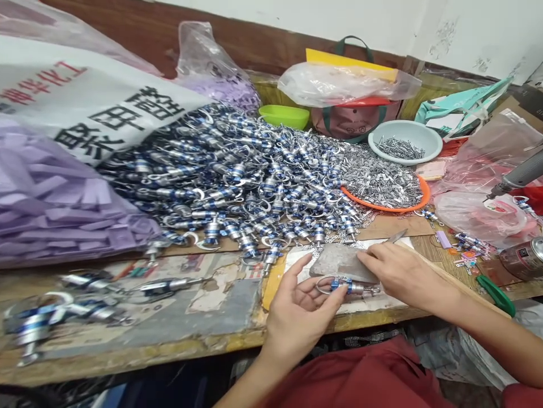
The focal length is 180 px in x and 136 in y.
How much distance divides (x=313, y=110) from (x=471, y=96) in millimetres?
498

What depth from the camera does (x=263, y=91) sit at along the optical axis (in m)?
0.703

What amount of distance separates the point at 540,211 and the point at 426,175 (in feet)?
1.136

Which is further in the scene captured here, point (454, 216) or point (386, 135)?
point (386, 135)

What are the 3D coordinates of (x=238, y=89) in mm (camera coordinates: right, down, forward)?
(-79, -430, 630)

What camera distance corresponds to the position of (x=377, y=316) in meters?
0.232

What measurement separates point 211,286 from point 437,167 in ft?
1.928

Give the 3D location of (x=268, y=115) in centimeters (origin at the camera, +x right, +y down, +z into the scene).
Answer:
(-0.5, -38.9, 68.8)

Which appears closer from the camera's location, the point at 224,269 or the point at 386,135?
the point at 224,269

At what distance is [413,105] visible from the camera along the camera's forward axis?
445mm

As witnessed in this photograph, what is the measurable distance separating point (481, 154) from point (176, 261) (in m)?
0.684

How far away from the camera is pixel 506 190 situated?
0.143 metres

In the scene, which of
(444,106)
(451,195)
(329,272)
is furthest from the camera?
(444,106)

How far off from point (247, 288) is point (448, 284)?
0.973 ft

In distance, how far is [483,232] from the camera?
22.6 centimetres

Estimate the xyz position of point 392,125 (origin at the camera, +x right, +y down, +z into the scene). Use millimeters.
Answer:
(352, -345, 481)

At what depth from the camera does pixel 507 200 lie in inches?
8.37

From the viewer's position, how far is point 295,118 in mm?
653

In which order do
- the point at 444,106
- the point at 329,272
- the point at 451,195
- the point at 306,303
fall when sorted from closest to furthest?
the point at 306,303 → the point at 329,272 → the point at 451,195 → the point at 444,106

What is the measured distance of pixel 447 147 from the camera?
0.366 meters

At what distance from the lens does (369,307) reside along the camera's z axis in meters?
0.248

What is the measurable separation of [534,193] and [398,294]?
49.3 cm
